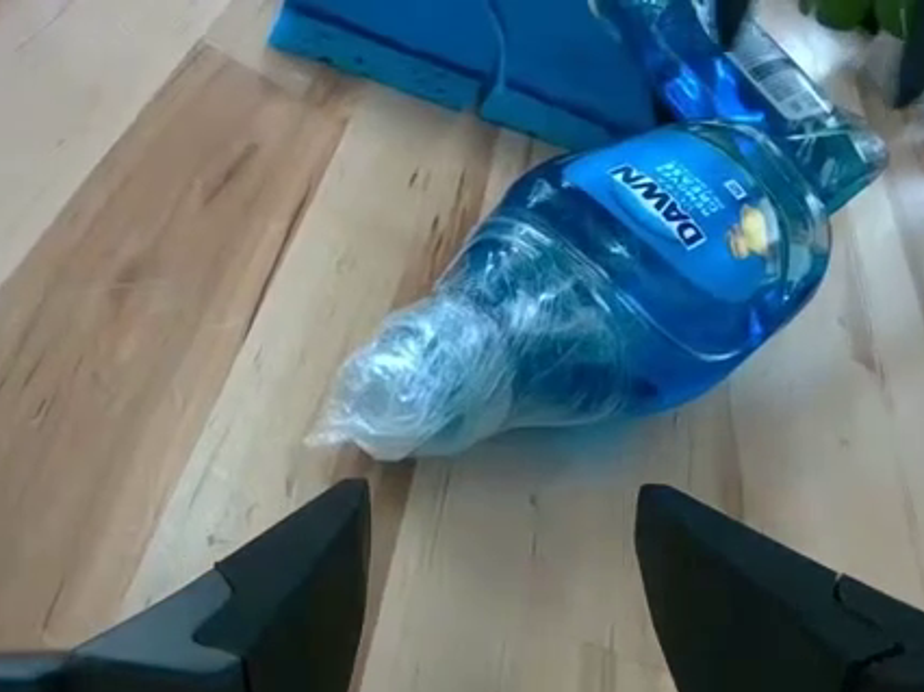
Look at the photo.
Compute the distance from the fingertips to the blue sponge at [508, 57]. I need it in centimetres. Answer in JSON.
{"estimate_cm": 17.3}

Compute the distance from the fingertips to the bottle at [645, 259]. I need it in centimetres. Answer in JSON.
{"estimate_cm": 8.3}

